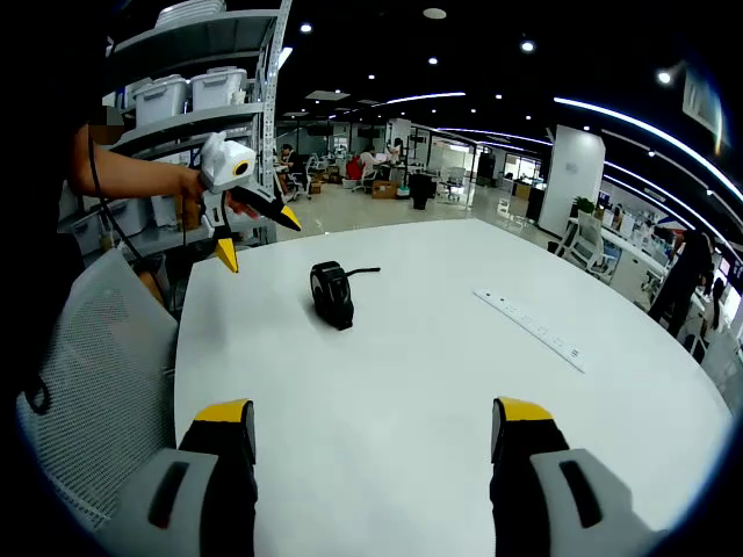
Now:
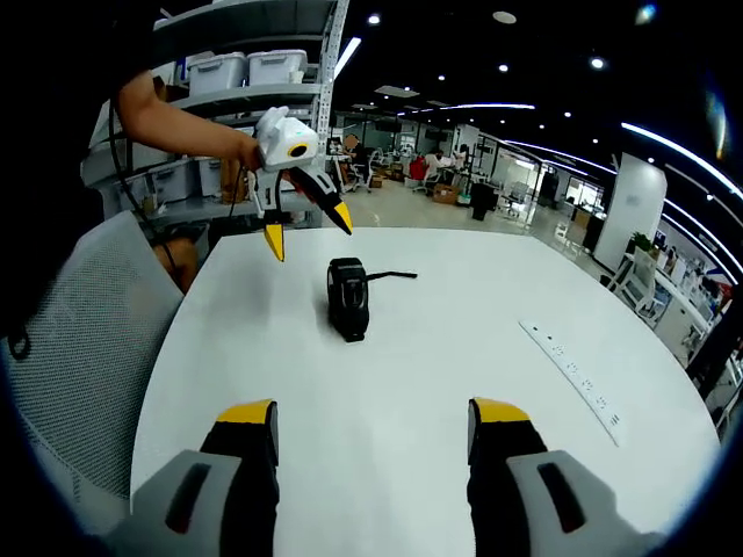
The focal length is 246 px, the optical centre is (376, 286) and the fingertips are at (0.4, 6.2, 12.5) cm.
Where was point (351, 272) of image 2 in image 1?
[333, 272]
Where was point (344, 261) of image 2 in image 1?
[325, 265]
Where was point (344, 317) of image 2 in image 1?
[333, 310]
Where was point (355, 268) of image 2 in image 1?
[336, 269]
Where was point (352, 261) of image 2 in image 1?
[331, 264]
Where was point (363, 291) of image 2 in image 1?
[346, 286]
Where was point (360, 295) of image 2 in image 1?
[345, 289]
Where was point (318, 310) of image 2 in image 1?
[307, 311]
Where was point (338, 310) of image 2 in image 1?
[327, 306]
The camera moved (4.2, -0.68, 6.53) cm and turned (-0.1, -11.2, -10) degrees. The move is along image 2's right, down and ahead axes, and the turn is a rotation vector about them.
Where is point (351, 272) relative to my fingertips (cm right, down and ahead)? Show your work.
Match in image 1: (333, 272)
Lens distortion: small
Without the rotation = (333, 272) rotated by (0.1, 11.2, 10) degrees = (384, 269)
Disparity in x = 384 - 351 = 33 px
Pixels from centre = 384 - 376 = 8 px
Depth = (focal length * move right - pixels from centre * move ahead) / disparity = (246 * 4.2 - 8 * 6.53) / 33 = (1033.2 - 52.24) / 33 = 980.96 / 33 = 29.7 cm
Right of the camera = (x - centre x) * depth / focal length = (351 - 376) * 29.7 / 246 = -3.0 cm
Down from the camera = (y - centre y) * depth / focal length = (272 - 286) * 29.7 / 246 = -1.7 cm
Offset = (right, down, depth) - fingertips = (-3.0, -1.7, 29.7) - (0.4, 6.2, 12.5) = (-3.4, -7.9, 17.2) cm
If I closed now, would that point be between the fingertips? no
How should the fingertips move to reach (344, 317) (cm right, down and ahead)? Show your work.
Match in image 1: (333, 310)
Lens distortion: small
Without the rotation = (333, 310) rotated by (0.1, 11.2, 10) degrees = (378, 306)
Disparity in x = 378 - 344 = 34 px
Pixels from centre = 378 - 376 = 2 px
Depth = (focal length * move right - pixels from centre * move ahead) / disparity = (246 * 4.2 - 2 * 6.53) / 34 = (1033.2 - 13.06) / 34 = 1020.14 / 34 = 30.0 cm
Right of the camera = (x - centre x) * depth / focal length = (344 - 376) * 30.0 / 246 = -3.9 cm
Down from the camera = (y - centre y) * depth / focal length = (317 - 286) * 30.0 / 246 = 3.8 cm
Offset = (right, down, depth) - fingertips = (-3.9, 3.8, 30.0) - (0.4, 6.2, 12.5) = (-4.3, -2.4, 17.5) cm
If I closed now, would that point be between the fingertips? no
